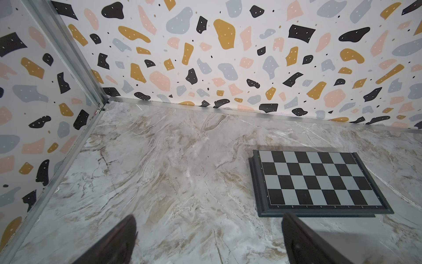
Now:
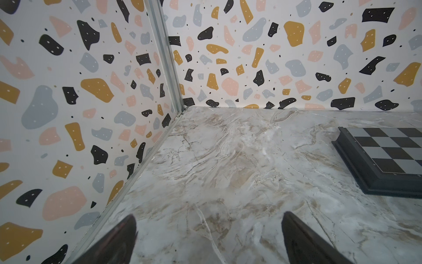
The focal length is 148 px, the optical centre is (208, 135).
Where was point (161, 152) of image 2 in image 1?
[69, 180]
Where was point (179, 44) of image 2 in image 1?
[75, 17]
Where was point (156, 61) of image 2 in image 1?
[37, 41]
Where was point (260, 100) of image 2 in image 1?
[195, 98]
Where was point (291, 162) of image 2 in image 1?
[210, 186]
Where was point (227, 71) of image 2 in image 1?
[153, 64]
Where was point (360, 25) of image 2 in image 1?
[286, 40]
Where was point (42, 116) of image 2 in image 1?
out of view
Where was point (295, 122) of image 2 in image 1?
[224, 132]
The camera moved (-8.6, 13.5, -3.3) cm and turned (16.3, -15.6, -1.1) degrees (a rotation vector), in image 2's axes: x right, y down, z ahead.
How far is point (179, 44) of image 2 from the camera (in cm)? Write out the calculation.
Match in image 1: (75, 17)
Lens distortion: small, but non-square pixels can throw off triangulation
Depth by eye ≈ 46.3 cm
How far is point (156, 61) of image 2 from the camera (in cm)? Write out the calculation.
Match in image 1: (37, 41)
Lens distortion: small, but non-square pixels can throw off triangulation
Depth by eye ≈ 45.9 cm
